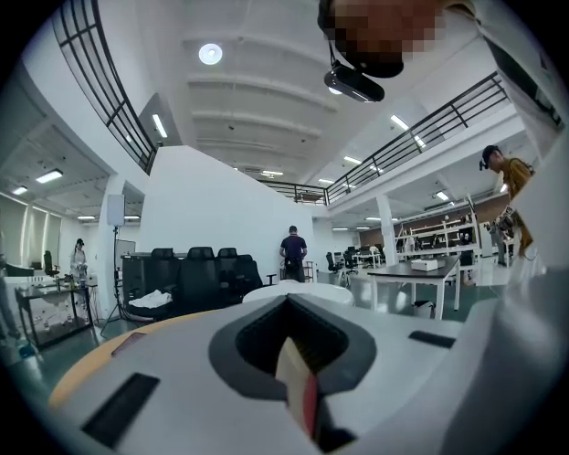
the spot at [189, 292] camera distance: 156 cm
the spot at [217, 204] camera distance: 291 cm
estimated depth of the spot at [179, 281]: 158 cm
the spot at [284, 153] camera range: 724 cm
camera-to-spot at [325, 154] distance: 662 cm
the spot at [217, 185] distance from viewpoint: 298 cm
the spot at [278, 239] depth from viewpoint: 329 cm
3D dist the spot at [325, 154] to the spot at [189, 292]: 774 cm
